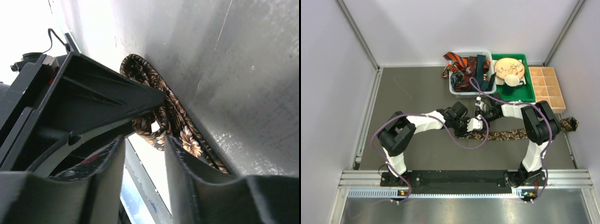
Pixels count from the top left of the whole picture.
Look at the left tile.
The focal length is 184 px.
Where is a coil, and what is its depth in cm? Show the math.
Position in the image: (180, 126)
Edges: (143, 139), (184, 110)
Span in pixels = sqrt((184 - 143)^2 + (139 - 110)^2) = 50 px
Physical span ≈ 4.3 cm
Depth = focal length * physical span / span in pixels = 184 * 4.3 / 50 = 15.8 cm
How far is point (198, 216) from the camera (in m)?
0.061
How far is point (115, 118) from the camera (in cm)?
13.1
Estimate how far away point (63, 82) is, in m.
0.127
